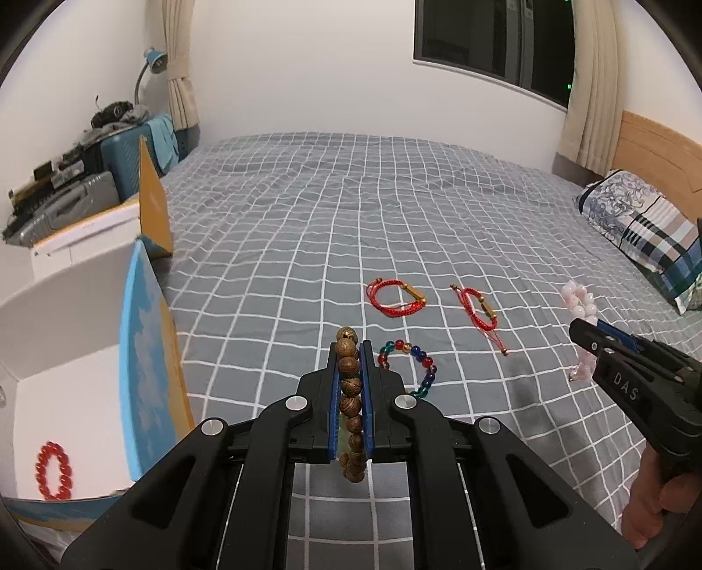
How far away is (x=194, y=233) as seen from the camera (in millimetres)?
457

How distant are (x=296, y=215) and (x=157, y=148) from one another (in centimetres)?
79.6

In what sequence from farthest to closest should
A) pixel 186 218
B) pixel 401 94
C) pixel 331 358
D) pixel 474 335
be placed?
1. pixel 401 94
2. pixel 186 218
3. pixel 474 335
4. pixel 331 358

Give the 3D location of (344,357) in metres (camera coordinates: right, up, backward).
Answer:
(-0.002, -0.028, -0.108)

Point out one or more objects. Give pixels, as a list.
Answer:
- red bead bracelet (54, 472)
- brown wooden bead bracelet (349, 386)
- open white box (66, 394)

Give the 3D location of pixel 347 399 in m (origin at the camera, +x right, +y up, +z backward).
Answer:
(-0.001, -0.045, -0.102)

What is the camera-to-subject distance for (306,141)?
935 mm

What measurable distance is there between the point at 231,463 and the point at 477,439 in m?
0.071

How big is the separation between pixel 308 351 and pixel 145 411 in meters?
0.173

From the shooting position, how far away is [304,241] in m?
0.440

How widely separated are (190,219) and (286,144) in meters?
0.585

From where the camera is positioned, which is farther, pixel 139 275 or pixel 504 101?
pixel 504 101

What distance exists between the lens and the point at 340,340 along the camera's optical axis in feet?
0.365

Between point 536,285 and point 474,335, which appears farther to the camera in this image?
point 536,285

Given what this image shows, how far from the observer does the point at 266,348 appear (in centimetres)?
25.8

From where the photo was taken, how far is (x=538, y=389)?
0.228 m

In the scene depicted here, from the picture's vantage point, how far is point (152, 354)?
0.157 meters

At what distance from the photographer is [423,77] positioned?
32.12 inches
